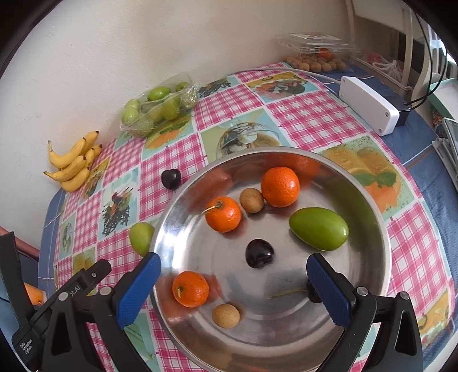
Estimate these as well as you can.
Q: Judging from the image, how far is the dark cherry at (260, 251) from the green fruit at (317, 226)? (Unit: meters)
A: 0.054
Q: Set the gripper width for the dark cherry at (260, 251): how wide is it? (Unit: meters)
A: 0.026
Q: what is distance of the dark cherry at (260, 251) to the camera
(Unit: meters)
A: 0.150
